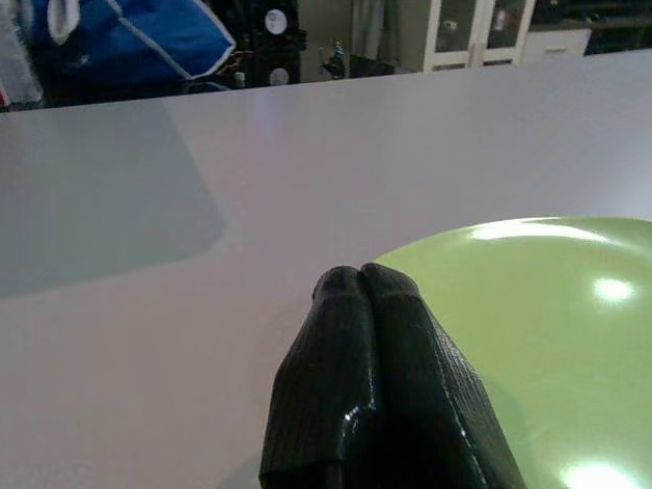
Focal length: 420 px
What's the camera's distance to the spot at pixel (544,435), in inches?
4.7 in from the camera.
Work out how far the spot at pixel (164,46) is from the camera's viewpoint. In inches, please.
Roughly 24.6 in.
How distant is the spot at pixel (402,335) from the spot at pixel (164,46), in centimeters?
Looks like 68.5 cm.
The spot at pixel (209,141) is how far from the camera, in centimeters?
It's about 39.5 cm away.
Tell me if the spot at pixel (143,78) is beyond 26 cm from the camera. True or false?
True.
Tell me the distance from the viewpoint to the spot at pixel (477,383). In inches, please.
About 2.7 in.
